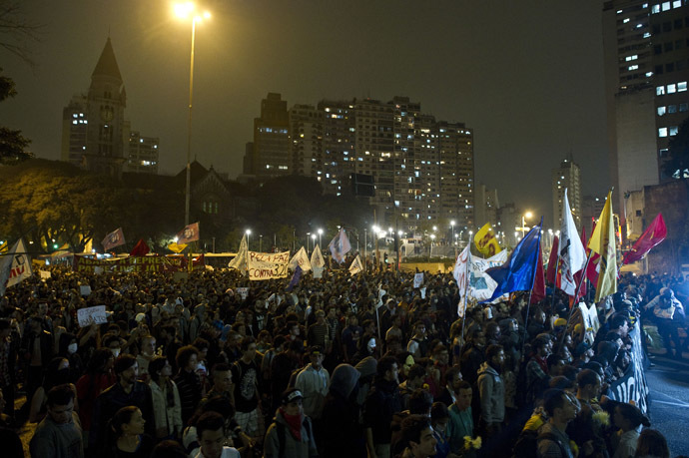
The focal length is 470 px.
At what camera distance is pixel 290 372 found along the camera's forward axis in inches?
259

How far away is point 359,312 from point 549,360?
212 inches

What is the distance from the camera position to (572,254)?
9.14 meters

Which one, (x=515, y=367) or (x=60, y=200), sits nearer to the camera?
(x=515, y=367)

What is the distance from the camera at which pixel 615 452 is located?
4504 millimetres

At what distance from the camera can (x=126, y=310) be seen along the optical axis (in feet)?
39.4

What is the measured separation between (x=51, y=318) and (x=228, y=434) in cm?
821

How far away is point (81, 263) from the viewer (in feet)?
78.7

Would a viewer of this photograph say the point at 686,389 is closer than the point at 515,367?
No

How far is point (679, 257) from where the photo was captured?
35.9 meters

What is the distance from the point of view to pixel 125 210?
156 feet

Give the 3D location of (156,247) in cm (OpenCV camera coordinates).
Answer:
(-1999, 202, 5012)

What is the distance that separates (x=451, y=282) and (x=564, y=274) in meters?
11.7

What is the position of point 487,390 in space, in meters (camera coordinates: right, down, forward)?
(1.82, 2.06, 6.01)

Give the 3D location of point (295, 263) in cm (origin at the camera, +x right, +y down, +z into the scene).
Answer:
(-198, 140, 1886)

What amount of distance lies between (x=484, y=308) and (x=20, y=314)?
35.9 ft

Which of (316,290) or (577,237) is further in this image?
(316,290)

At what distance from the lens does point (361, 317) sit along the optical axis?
37.7 feet

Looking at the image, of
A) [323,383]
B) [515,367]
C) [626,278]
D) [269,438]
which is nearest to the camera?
[269,438]

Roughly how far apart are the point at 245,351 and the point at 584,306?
7727mm

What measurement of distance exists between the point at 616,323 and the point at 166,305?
10.5 meters

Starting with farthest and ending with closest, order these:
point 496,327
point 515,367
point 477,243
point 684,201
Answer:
1. point 684,201
2. point 477,243
3. point 496,327
4. point 515,367

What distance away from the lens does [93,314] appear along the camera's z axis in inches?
356
